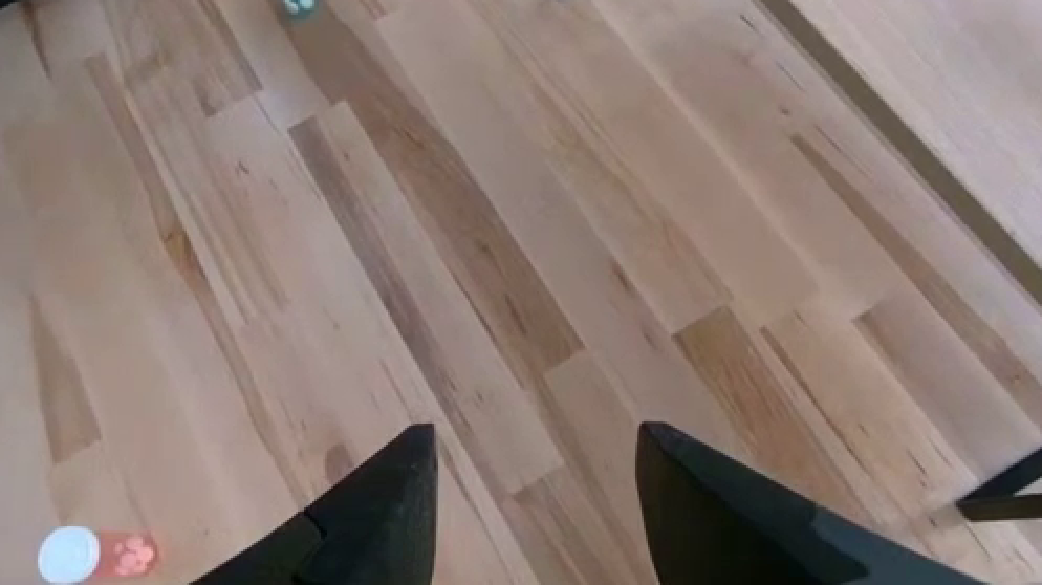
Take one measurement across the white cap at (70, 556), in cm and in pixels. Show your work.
True span ≈ 2.9 cm
Edges: (38, 556), (99, 556)
Apparent span = 99 − 38 = 61 px
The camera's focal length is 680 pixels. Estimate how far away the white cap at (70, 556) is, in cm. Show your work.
Distance from the camera = focal length × true span ÷ apparent span = 680 × 2.9 ÷ 61 = 32.3 cm
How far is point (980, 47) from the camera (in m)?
0.26
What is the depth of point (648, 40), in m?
0.45
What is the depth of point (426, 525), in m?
0.09
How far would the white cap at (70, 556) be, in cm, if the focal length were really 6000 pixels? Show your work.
Distance from the camera = focal length × true span ÷ apparent span = 6000 × 2.9 ÷ 61 = 285.2 cm
